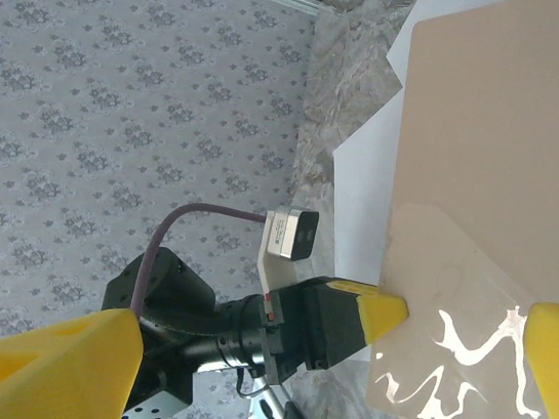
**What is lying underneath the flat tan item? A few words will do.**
White paper on a marbled surface

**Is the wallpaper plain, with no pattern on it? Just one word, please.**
No

**Find the distance between the point at (531,113) and the camera. [millimetres] A rough figure will do. Tell me briefly.**
Roughly 247 millimeters from the viewpoint.

**Side of the point at (531,113) with respect to the end effector: left or right? Tell me briefly.**
Confirmed: right.

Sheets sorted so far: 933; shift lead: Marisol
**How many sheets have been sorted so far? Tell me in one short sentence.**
So far, 933 sheets have been sorted.

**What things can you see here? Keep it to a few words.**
Robot arm, small camera, cable, tan sheet-like item, white paper, wallpaper

